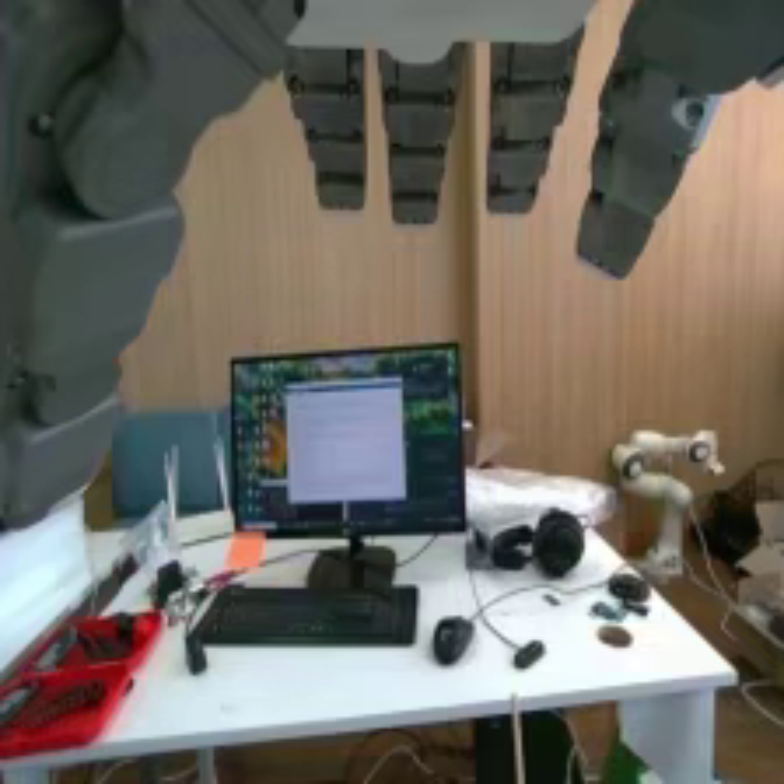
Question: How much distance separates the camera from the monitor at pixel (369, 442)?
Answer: 111.4 cm

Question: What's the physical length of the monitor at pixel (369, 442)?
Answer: 53.9 cm

